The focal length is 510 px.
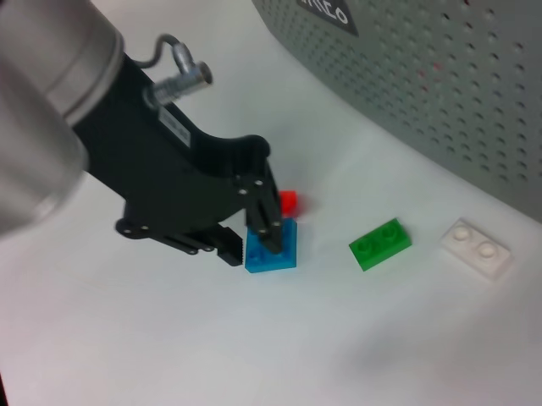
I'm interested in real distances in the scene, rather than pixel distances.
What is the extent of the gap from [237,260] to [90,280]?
13.0 centimetres

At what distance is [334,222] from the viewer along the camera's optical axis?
0.32 m

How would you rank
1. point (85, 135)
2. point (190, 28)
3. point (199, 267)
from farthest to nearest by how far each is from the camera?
point (190, 28), point (199, 267), point (85, 135)

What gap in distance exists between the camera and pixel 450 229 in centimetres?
28.0

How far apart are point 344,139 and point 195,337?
0.522ft

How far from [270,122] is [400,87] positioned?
139mm

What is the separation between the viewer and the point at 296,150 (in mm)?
354

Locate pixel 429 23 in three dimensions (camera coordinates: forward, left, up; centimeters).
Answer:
(19.3, -5.7, 6.8)

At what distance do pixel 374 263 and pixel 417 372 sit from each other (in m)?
0.06

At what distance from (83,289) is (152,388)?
0.334 ft

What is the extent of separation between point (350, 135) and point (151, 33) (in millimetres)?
257

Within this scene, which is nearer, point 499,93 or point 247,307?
point 499,93

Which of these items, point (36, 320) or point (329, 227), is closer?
point (329, 227)

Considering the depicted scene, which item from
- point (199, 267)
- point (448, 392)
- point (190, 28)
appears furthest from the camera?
point (190, 28)

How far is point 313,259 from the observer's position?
12.17 inches

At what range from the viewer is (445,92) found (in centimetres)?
22.3

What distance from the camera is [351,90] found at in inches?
12.23

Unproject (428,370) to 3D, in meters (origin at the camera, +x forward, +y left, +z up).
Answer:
(0.255, -0.075, -0.081)

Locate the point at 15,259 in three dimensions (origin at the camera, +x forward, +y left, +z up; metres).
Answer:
(0.421, 0.212, -0.044)

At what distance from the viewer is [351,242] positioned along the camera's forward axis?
0.30 meters

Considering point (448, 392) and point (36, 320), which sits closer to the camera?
point (448, 392)

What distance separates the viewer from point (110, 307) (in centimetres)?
35.6

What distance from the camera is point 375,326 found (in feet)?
0.90
